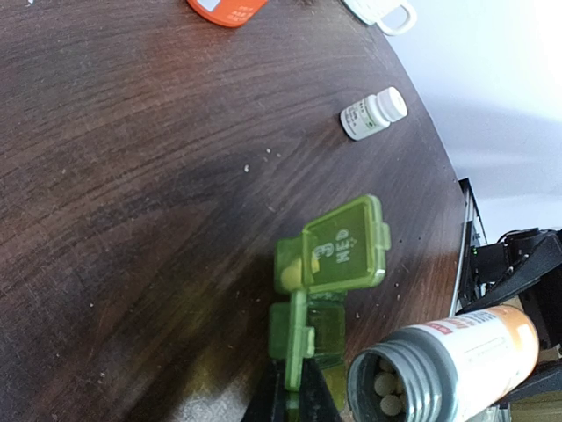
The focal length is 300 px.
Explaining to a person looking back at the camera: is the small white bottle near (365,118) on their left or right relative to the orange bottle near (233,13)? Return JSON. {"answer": "left"}
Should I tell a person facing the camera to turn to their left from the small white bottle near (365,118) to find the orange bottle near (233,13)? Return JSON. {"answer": "no"}
